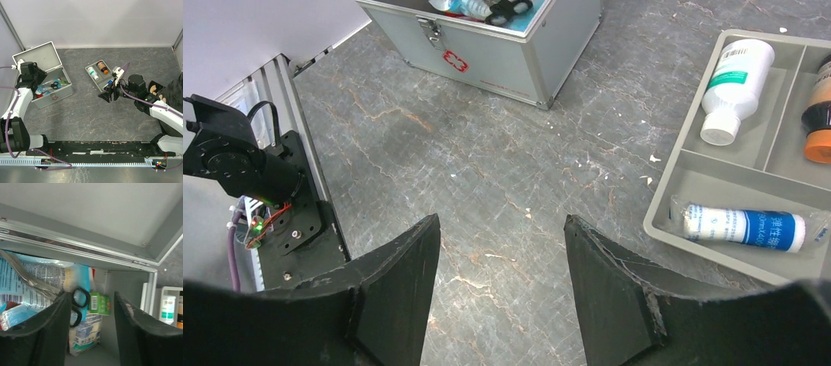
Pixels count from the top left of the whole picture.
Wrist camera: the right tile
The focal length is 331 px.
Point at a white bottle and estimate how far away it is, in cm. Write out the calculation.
Position in the image: (737, 88)
Endpoints: (715, 144), (752, 38)
Apparent size = √((752 − 715)² + (144 − 38)²) = 112 px
Real size ≈ 10.6 cm
Depth = focal length × real size / apparent size = 331 × 10.6 / 112 = 31.3 cm
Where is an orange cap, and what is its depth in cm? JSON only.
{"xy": [818, 147], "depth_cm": 27.5}
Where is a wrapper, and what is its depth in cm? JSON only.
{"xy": [745, 227], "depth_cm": 26.5}
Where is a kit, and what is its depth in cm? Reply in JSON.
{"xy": [488, 54], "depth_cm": 35.4}
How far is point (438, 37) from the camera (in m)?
0.371
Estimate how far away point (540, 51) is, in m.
0.327
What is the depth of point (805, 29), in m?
0.348
